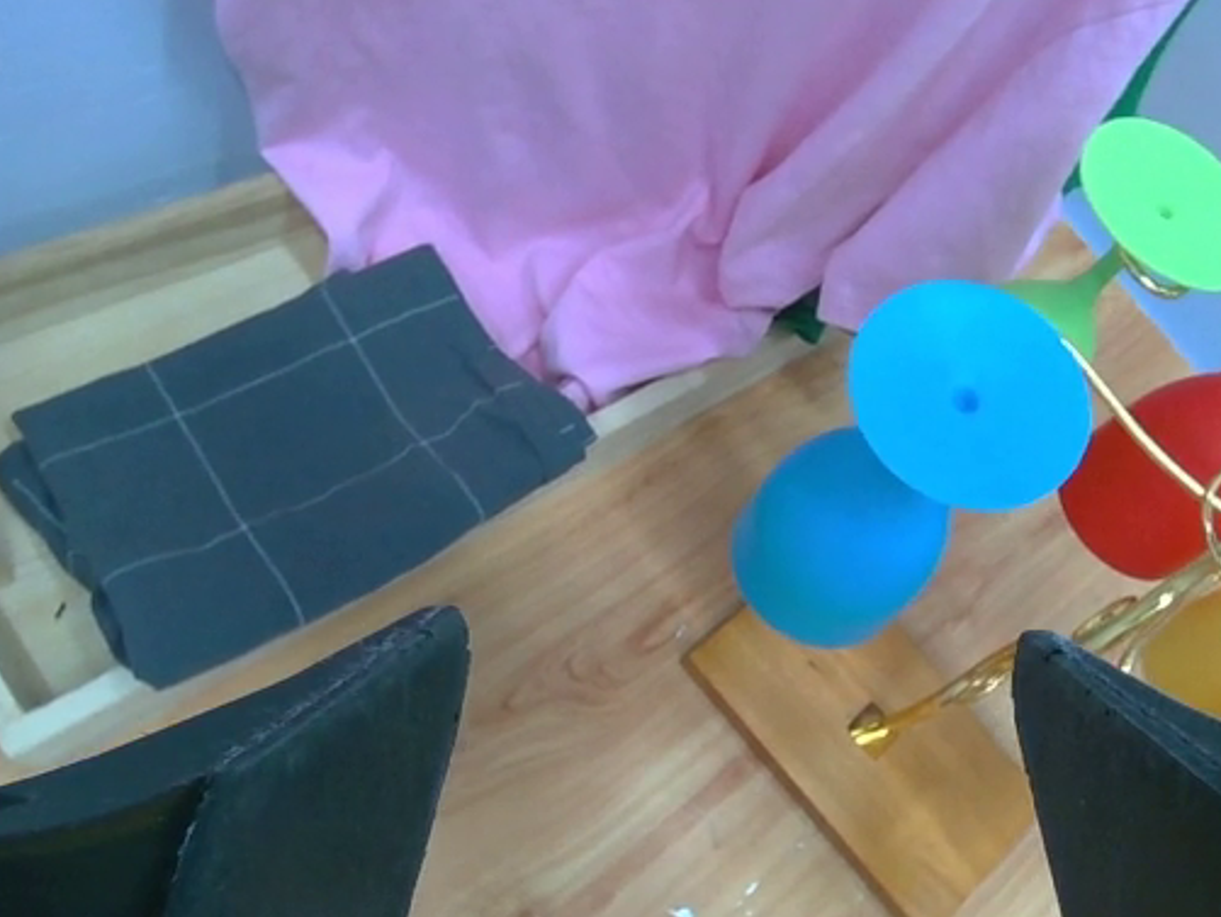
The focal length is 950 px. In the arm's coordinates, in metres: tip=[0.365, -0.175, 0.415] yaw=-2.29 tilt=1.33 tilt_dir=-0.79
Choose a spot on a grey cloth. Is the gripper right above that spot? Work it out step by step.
Grey cloth: pixel (232, 487)
Spot straight below the gripper: (513, 870)
Gap right in the picture ≈ -0.166 m
Gap up in the picture ≈ 0.167 m
Picture right, in the arm's axes = (cos(yaw), sin(yaw)) = (cos(-2.29), sin(-2.29)) = (-0.659, -0.752)
Picture up, in the arm's axes = (-sin(yaw), cos(yaw)) = (0.752, -0.659)
Move = gap right × picture right + gap up × picture up = -0.166 × (-0.659, -0.752) + 0.167 × (0.752, -0.659) = (0.235, 0.015) m
Goal = tip + move = (0.365, -0.175) + (0.235, 0.015) = (0.600, -0.160) m
Distance to move = √(0.235² + 0.015²) = 0.235 m
Lined up (within 0.02 m)? 0.235 ≥ 0.02, so no
